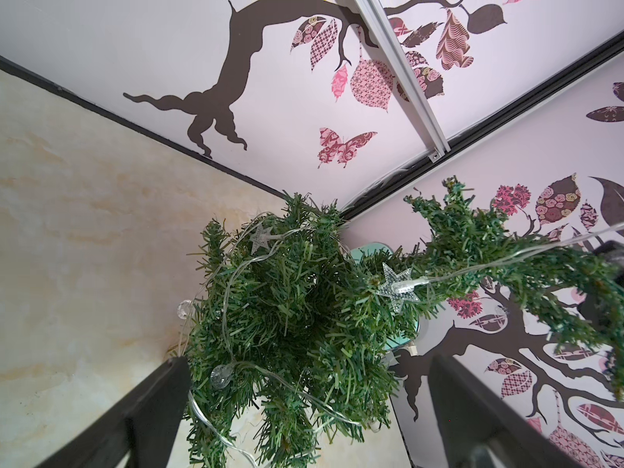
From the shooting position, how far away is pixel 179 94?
480mm

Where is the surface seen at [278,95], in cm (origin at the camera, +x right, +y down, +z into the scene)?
(-7.2, -27.9, 55.0)

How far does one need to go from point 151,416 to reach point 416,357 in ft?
2.820

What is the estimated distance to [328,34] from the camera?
474 millimetres

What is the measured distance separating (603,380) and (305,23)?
908mm

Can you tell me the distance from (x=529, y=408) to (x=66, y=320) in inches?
35.84

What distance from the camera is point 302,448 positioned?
200 millimetres

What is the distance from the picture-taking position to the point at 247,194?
2.096 ft

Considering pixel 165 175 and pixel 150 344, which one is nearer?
pixel 150 344

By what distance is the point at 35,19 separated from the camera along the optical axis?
337 mm

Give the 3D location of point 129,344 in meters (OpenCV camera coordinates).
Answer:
(-0.226, 0.127, 0.324)

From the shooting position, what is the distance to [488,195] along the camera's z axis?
30.16 inches

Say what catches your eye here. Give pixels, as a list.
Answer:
- string lights (396, 286)

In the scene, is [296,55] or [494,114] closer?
[296,55]

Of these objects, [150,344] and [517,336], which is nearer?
[150,344]

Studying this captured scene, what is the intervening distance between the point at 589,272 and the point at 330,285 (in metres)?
0.171

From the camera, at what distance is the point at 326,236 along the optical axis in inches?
9.48

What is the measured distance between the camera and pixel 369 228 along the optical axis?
0.976 metres
